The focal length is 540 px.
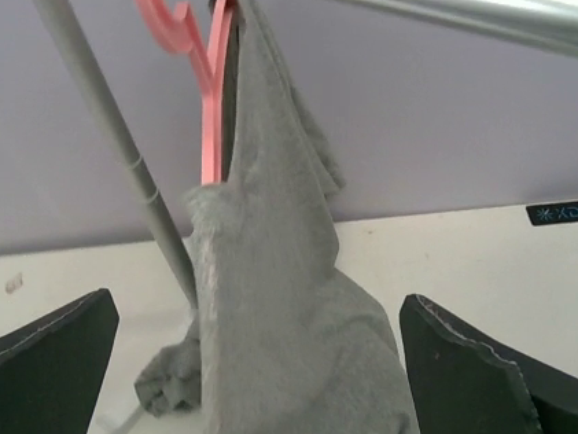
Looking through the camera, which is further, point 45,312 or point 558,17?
point 45,312

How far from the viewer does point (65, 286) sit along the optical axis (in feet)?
2.431

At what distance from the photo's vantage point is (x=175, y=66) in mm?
564

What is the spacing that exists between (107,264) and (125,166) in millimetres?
361

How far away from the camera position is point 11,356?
0.301 ft

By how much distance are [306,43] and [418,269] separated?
0.314 meters

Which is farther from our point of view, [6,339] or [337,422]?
[337,422]

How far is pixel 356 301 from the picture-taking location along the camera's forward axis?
0.619m

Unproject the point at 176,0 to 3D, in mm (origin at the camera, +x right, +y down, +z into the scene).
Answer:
(-106, -203, 513)

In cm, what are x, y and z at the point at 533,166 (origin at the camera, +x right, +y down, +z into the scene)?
(30.9, -6.3, 68.8)

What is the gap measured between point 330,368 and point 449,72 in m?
0.334

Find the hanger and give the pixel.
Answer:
(203, 88)

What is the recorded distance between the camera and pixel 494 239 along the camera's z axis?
2.290 feet

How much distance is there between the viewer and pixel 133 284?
727 millimetres

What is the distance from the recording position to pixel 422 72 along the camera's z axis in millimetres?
577

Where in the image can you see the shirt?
[279, 377]

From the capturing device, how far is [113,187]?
0.701m

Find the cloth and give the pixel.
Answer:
[258,304]

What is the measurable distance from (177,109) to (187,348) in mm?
269

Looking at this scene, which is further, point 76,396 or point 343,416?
point 343,416
